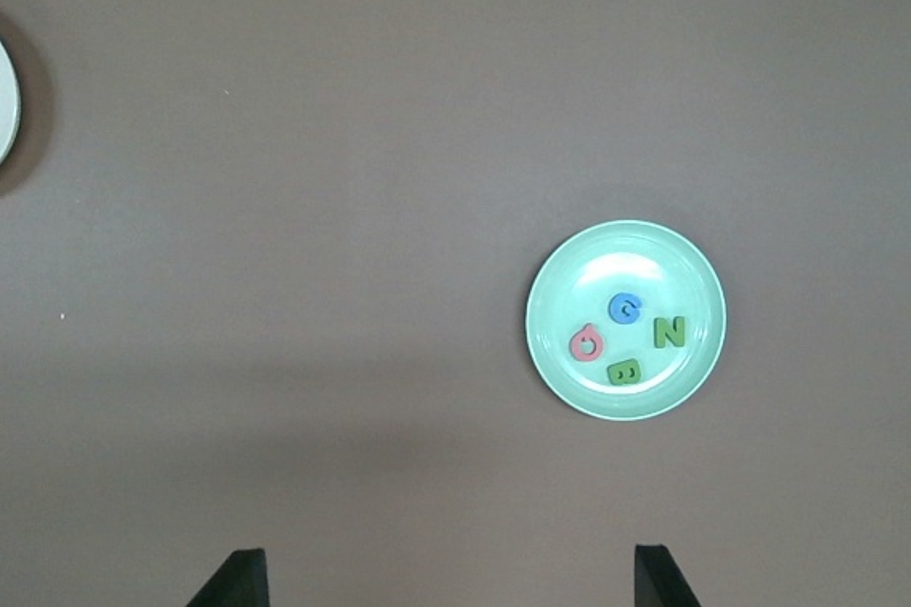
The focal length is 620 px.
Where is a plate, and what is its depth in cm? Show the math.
Location: (625, 321)
Opposite edges: (526, 320), (725, 320)
Size in the image = 725 - 526 = 199 px
Physical size ≈ 19.7 cm
Depth = focal length · physical size / size in the image = 620 · 19.7 / 199 = 61.4 cm
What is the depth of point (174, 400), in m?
0.63
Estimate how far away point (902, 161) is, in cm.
62.0
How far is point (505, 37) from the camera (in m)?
0.60
